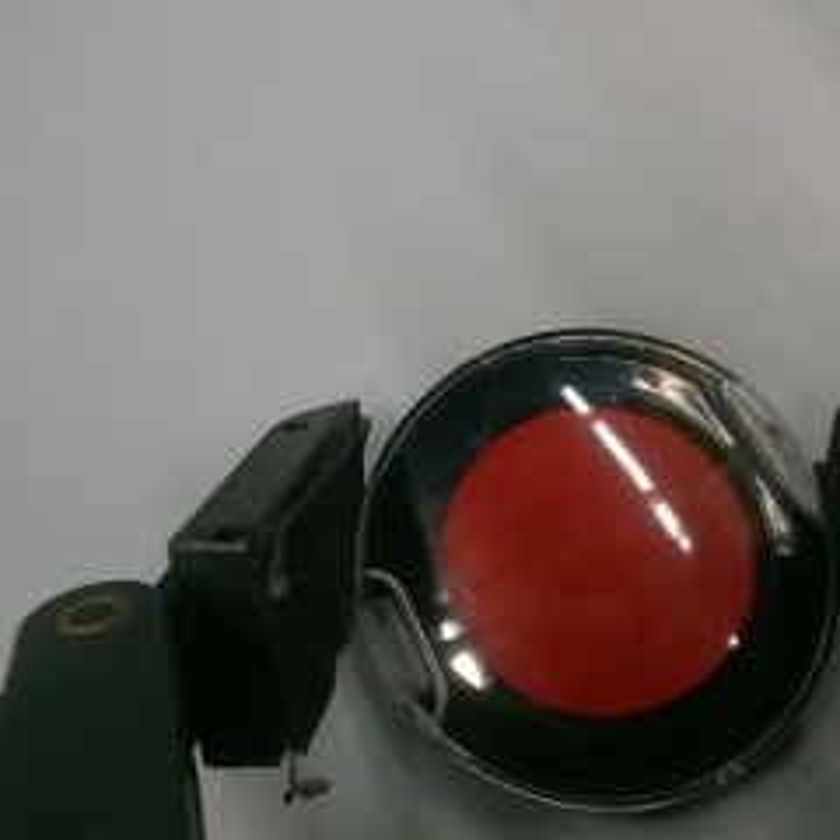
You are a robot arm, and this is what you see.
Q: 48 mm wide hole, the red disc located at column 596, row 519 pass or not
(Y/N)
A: Y.
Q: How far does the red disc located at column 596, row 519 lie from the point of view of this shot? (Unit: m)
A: 0.086 m.
